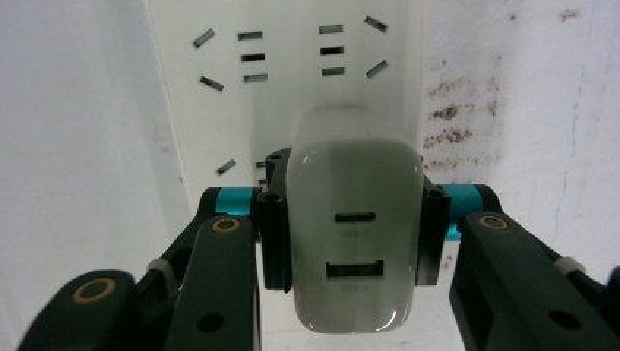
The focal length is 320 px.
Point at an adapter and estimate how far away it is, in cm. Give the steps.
Position in the image: (354, 168)
Endpoints: (290, 220), (418, 220)
Span in pixels = 418 − 290 = 128 px
Physical span ≈ 3.1 cm
Distance from the camera = focal length × physical span / span in pixels = 320 × 3.1 / 128 = 7.8 cm
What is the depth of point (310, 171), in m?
0.072
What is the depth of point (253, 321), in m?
0.050
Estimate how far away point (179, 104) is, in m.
0.104
